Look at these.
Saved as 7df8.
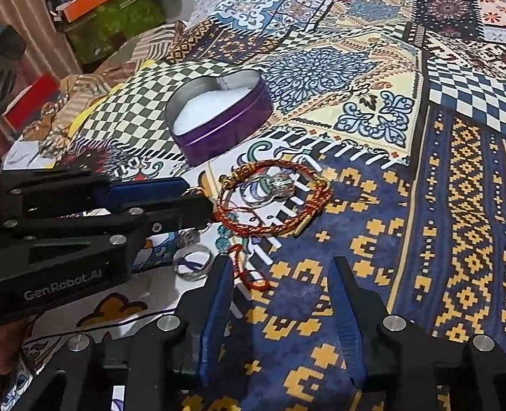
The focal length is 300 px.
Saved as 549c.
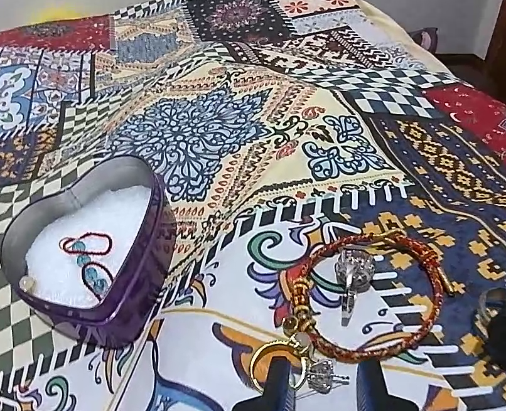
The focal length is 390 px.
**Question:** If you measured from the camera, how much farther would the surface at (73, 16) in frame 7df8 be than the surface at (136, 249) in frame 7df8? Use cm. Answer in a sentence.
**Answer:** The distance from the camera to the surface at (73, 16) in frame 7df8 exceeds that to the surface at (136, 249) in frame 7df8 by 99.6 cm.

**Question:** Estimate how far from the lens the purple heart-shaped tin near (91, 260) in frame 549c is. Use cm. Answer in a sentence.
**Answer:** Relative to the camera, the purple heart-shaped tin near (91, 260) in frame 549c sits at a depth of 17.9 cm.

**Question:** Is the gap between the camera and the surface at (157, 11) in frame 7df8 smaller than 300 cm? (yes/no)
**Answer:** Yes

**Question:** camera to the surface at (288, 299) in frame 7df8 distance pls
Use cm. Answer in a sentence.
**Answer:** Judging by eye, the surface at (288, 299) in frame 7df8 is 12.6 cm from the camera.

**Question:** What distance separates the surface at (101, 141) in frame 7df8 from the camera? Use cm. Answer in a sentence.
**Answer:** The camera is separated from the surface at (101, 141) in frame 7df8 by 34.8 cm.

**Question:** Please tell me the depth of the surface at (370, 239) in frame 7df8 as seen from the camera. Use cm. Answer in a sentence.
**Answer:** Looking through the camera, the surface at (370, 239) in frame 7df8 is about 13.8 cm away.

